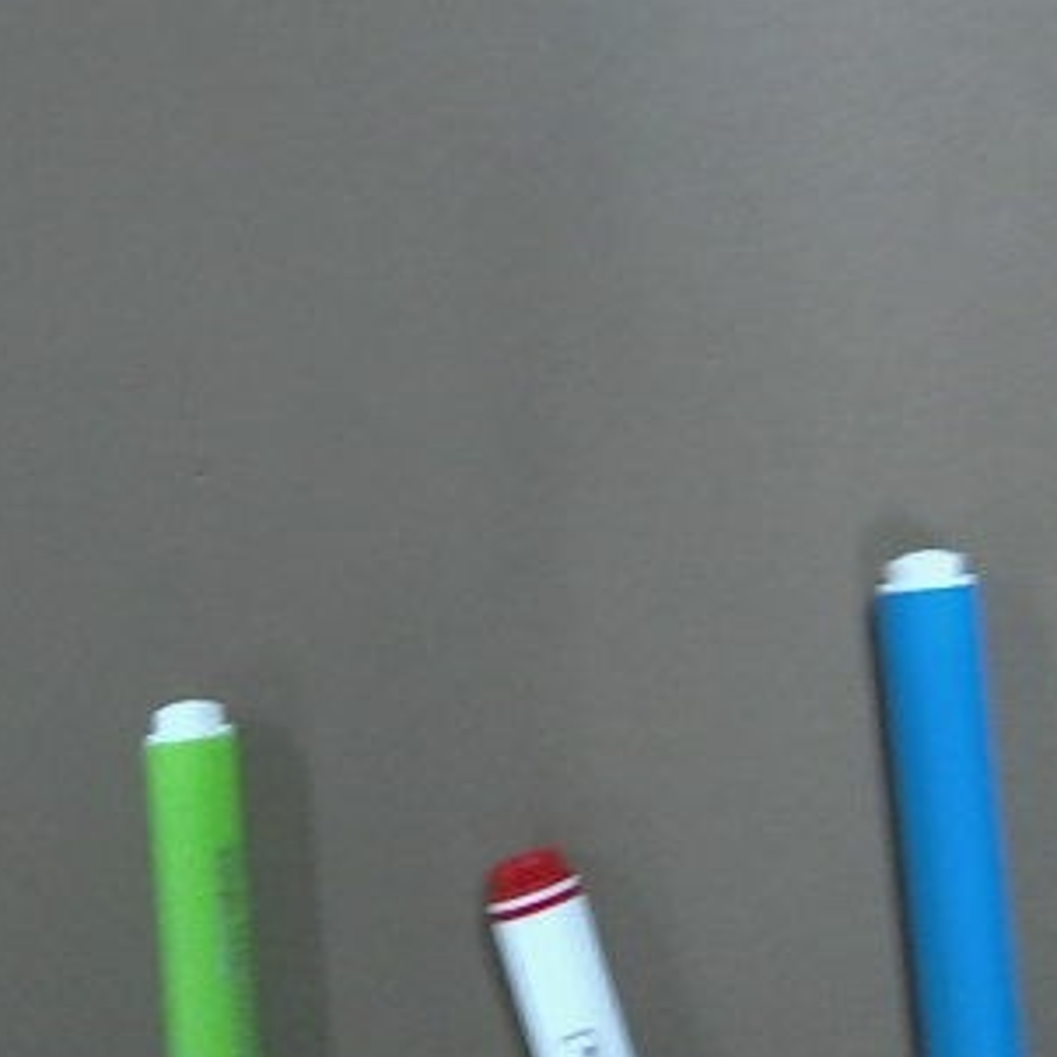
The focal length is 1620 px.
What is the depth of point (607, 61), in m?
0.29
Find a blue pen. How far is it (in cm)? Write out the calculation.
Location: (950, 939)
Endpoints: (904, 927), (1012, 915)
Size in the image = sqrt((1012 - 904)^2 + (927 - 915)^2) = 109 px
Physical size ≈ 1.7 cm
Depth = focal length * physical size / size in the image = 1620 * 1.7 / 109 = 25.3 cm
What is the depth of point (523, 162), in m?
0.29
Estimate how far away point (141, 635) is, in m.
0.29
